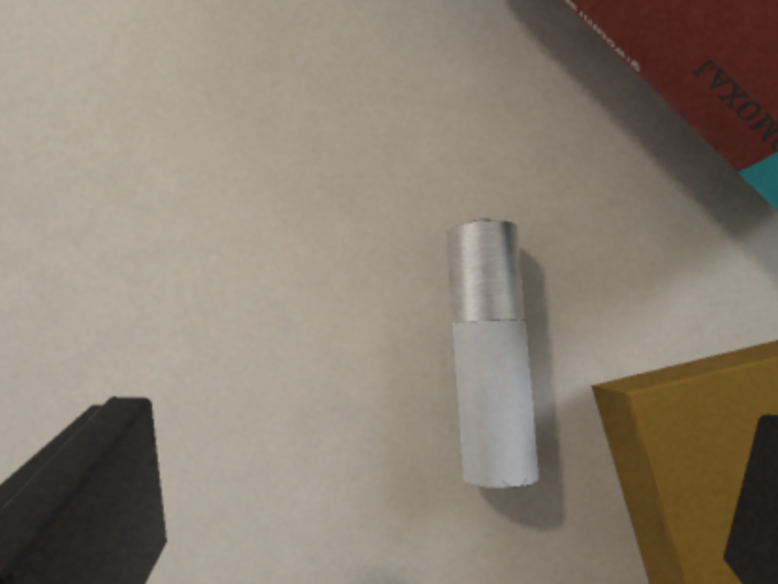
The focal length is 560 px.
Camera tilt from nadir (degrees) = 7 degrees
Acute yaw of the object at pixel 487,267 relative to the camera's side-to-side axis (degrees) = 87 degrees
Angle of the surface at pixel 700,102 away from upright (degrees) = 4 degrees
